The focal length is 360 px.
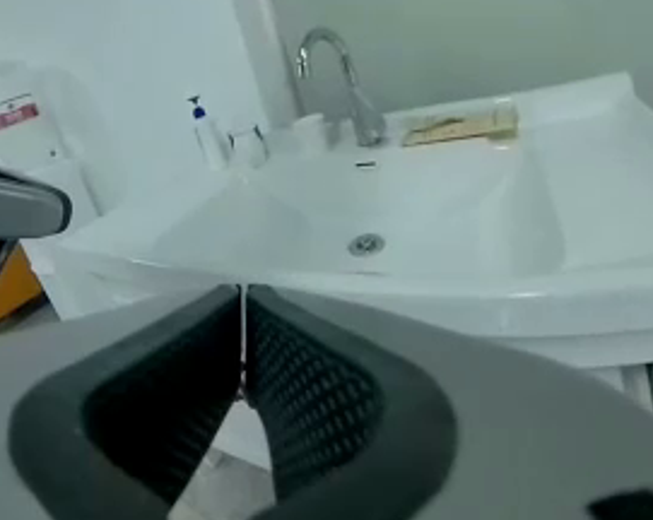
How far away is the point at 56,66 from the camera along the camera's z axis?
102.4 cm

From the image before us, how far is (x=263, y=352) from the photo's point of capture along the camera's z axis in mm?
104

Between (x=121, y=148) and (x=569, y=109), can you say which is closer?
(x=569, y=109)

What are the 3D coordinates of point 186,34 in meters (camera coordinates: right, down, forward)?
(-0.359, -0.571, 0.770)

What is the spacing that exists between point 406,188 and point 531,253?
28.4 cm

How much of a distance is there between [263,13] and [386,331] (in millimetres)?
981

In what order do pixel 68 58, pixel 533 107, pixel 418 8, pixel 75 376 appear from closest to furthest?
pixel 75 376 < pixel 533 107 < pixel 418 8 < pixel 68 58

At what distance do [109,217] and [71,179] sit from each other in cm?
81.3

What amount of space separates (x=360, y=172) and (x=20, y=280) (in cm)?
188.0

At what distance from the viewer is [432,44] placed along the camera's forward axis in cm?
75.8

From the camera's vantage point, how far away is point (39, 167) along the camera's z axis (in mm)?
1156

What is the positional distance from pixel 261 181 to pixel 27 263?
1.62m

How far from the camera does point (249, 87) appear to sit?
2.663 ft

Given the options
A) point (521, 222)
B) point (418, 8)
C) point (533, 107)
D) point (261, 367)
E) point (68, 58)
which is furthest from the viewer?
point (68, 58)

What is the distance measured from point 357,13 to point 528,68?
1.416 ft

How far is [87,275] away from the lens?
68.3cm

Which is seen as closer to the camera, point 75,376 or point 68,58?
point 75,376

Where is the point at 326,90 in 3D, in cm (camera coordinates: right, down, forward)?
(1.2, -44.4, 90.4)

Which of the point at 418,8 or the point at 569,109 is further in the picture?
the point at 418,8

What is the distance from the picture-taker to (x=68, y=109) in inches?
44.61

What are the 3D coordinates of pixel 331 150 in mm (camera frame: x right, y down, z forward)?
(15, -229, 761)

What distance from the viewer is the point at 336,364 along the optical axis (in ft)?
0.26

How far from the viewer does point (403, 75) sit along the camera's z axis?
826 mm
